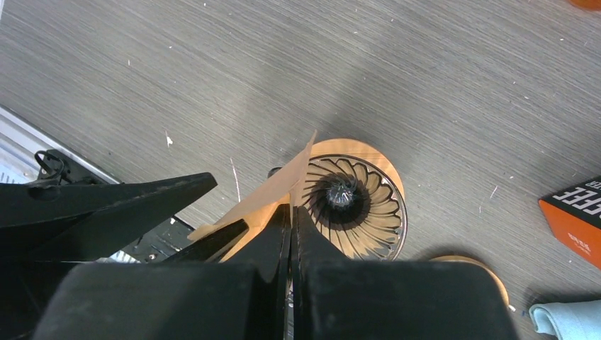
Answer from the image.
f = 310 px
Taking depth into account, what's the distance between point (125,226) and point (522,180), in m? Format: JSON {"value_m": 0.405}
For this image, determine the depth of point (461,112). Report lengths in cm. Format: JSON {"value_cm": 35.4}
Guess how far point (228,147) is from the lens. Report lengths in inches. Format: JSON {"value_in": 16.7}
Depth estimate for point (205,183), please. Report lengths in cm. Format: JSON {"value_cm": 16.8}
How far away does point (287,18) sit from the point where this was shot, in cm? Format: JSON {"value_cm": 37.3}
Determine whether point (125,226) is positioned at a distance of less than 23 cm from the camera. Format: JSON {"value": true}
